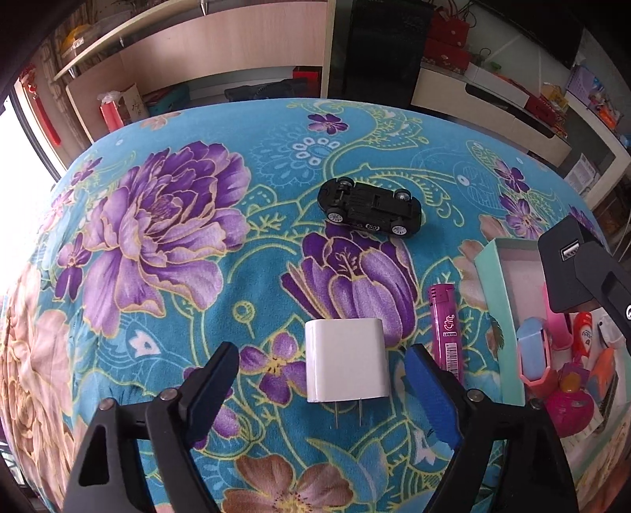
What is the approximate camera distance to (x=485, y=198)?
0.200 meters

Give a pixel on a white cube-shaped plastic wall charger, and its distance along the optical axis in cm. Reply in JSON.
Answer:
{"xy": [345, 360], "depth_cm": 11.2}

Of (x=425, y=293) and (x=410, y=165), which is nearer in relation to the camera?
(x=425, y=293)

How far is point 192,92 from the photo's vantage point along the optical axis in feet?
3.493

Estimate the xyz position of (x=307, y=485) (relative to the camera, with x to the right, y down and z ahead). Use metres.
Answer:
(-0.007, 0.115, 0.098)

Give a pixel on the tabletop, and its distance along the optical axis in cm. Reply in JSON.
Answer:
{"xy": [166, 300], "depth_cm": 14.0}

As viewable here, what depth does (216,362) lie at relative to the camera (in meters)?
0.087

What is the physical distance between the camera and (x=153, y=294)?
0.462 feet

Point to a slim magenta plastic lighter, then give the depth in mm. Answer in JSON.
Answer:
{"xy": [448, 330], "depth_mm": 135}

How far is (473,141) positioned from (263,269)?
0.319 metres

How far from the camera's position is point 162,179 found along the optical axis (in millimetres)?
190

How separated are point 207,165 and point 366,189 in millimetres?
153

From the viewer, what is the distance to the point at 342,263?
161mm

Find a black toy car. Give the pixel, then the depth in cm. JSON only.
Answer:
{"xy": [371, 206], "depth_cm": 15.7}

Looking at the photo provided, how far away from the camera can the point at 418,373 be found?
95mm

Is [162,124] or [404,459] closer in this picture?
[404,459]

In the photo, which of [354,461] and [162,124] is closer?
[354,461]

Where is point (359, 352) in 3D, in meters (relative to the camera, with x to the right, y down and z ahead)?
(0.019, 0.036, 0.113)

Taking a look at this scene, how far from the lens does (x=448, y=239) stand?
17.5 cm

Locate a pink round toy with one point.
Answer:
(570, 407)

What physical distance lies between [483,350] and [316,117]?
0.278 m

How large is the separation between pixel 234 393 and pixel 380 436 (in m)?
0.086
